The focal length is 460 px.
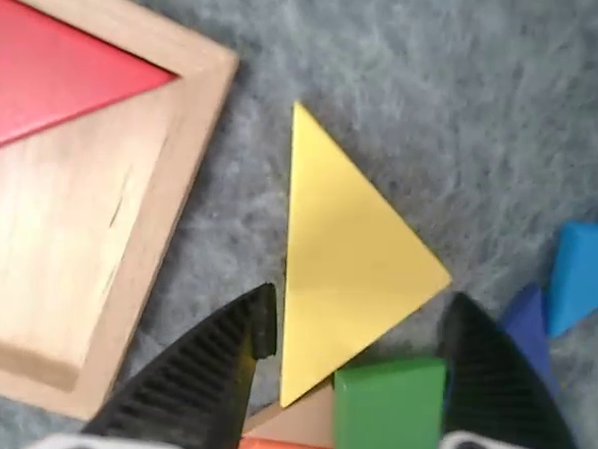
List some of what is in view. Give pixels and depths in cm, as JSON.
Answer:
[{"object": "yellow triangle", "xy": [345, 253], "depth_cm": 13.0}]

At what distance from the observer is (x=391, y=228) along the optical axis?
5.05 inches

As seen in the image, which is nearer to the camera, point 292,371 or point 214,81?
point 214,81

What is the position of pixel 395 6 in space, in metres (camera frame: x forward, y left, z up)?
(0.117, -0.024, 0.055)

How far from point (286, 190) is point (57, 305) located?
79 millimetres

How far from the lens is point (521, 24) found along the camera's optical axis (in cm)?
12.0

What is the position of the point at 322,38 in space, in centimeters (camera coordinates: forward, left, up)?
(12.0, -0.6, 4.8)

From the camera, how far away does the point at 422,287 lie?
131 mm

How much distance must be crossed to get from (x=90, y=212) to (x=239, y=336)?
0.062m

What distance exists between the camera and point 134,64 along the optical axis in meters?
0.112

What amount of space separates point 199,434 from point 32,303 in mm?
91

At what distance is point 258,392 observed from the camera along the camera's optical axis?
6.20 inches

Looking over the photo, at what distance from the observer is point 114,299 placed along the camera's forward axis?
134mm

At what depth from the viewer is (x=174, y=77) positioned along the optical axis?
11.5 centimetres

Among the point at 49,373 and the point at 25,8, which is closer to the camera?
the point at 25,8

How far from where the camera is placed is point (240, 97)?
12.4 centimetres

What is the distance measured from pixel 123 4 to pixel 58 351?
10.6cm

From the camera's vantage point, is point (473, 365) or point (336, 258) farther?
point (336, 258)
